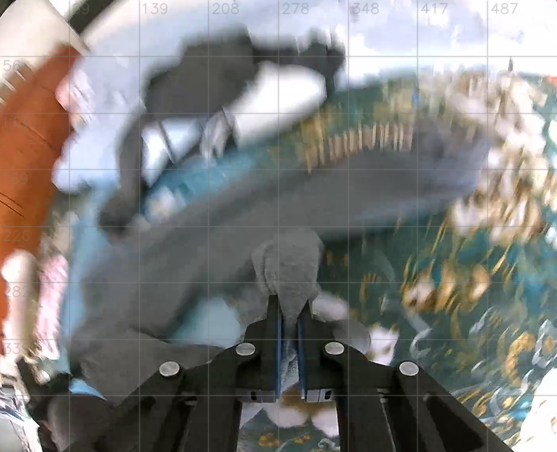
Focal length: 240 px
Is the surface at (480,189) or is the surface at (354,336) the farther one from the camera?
the surface at (480,189)

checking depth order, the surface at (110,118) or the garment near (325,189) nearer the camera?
the garment near (325,189)

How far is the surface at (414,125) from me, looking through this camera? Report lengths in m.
0.302 m

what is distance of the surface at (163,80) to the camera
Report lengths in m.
0.384 m

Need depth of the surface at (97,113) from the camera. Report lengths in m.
0.702 m

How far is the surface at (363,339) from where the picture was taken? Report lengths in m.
0.162 m

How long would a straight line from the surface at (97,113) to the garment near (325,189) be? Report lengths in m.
0.986 m

